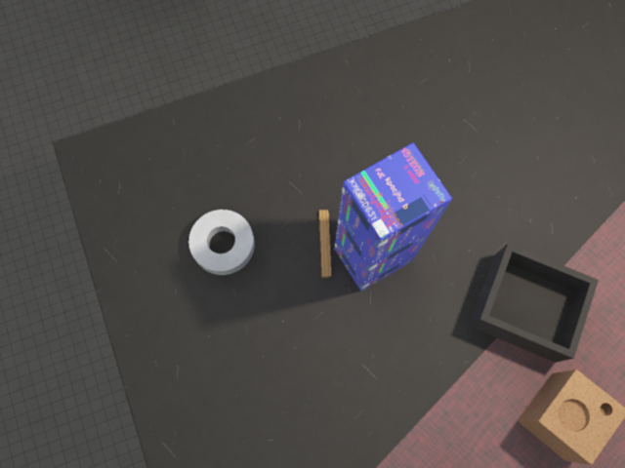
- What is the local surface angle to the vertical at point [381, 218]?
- Approx. 90 deg.
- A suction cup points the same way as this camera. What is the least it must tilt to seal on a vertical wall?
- Approx. 74 deg.
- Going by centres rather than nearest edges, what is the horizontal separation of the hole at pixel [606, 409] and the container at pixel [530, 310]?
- Approx. 12cm.
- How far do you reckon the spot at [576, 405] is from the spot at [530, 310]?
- Approx. 11cm.
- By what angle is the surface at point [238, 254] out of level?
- Approx. 0 deg.
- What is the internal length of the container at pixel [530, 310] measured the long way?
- Approx. 9cm.
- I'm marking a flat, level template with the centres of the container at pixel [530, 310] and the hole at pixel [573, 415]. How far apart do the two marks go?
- Approx. 12cm.
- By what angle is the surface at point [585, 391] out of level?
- Approx. 0 deg.
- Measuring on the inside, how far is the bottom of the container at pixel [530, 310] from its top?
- Approx. 4cm.
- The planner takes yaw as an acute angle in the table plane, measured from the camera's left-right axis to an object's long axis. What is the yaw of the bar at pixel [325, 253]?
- Approx. 88 deg.
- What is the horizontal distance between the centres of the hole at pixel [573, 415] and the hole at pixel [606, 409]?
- Approx. 3cm.
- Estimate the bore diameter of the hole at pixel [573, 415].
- Approx. 3cm.
